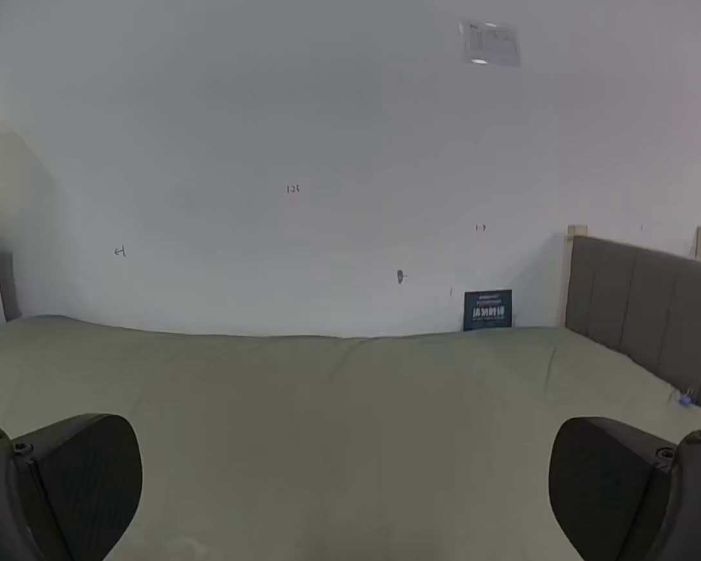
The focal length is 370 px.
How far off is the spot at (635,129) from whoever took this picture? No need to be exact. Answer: About 1.09 m
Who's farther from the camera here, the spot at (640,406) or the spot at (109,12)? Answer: The spot at (109,12)
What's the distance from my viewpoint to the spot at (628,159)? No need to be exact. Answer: About 1.12 m
